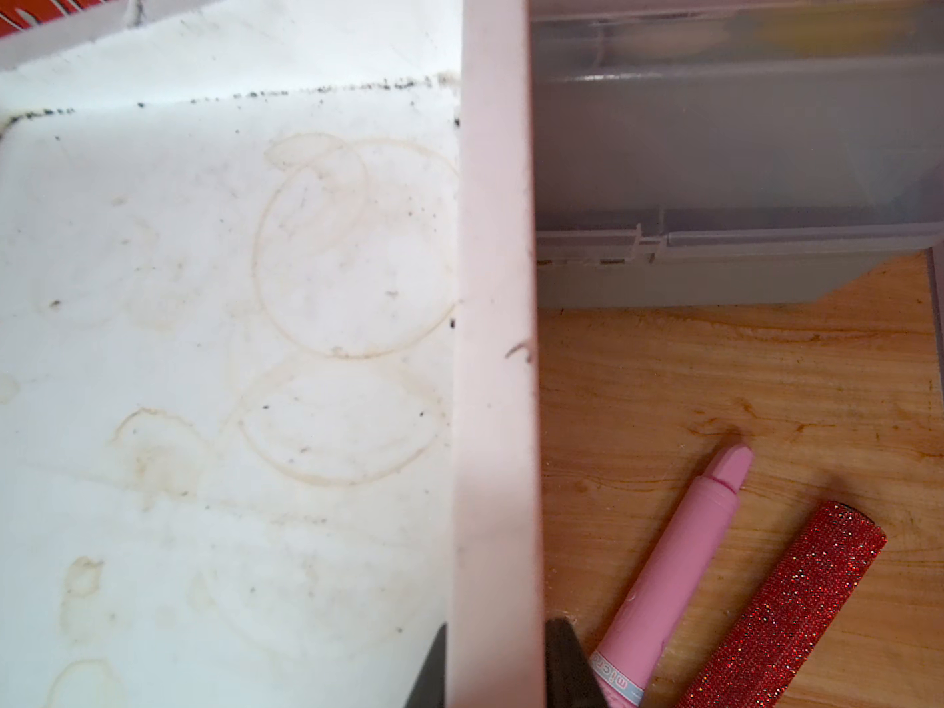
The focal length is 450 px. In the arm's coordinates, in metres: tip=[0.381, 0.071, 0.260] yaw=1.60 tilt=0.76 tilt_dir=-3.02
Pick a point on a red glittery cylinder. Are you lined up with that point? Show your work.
Red glittery cylinder: pixel (724, 707)
Going straight down, the gripper lands at: (510, 646)
Error right in the picture ≈ 0.111 m
Error up in the picture ≈ -0.069 m
Picture right, in the arm's axes = (cos(yaw), sin(yaw)) = (cos(1.60), sin(1.60)) = (-0.029, 1.000)
Picture up, in the arm's axes = (-sin(yaw), cos(yaw)) = (-1.000, -0.029)
Move = error right · picture right + error up · picture up = 0.111 · (-0.029, 1.000) + (-0.069) · (-1.000, -0.029) = (0.066, 0.113) m
Target = tip + move = (0.381, 0.071) + (0.066, 0.113) = (0.447, 0.184) m
Distance to move = √(0.066² + 0.113²) = 0.131 m
Lined up (within 0.02 m)? 0.131 ≥ 0.02, so no
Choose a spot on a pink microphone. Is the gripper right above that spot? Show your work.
Pink microphone: pixel (644, 623)
Going straight down, the gripper lands at: (510, 646)
Error right in the picture ≈ 0.068 m
Error up in the picture ≈ -0.028 m, after correcting for the viewing angle (in raw pixels, the point is above the landing spot)
Picture right, in the arm's axes = (cos(yaw), sin(yaw)) = (cos(1.60), sin(1.60)) = (-0.029, 1.000)
Picture up, in the arm's axes = (-sin(yaw), cos(yaw)) = (-1.000, -0.029)
Move = error right · picture right + error up · picture up = 0.068 · (-0.029, 1.000) + (-0.028) · (-1.000, -0.029) = (0.026, 0.069) m
Target = tip + move = (0.381, 0.071) + (0.026, 0.069) = (0.407, 0.140) m
Distance to move = √(0.026² + 0.069²) = 0.074 m
Lined up (within 0.02 m)? 0.074 ≥ 0.02, so no
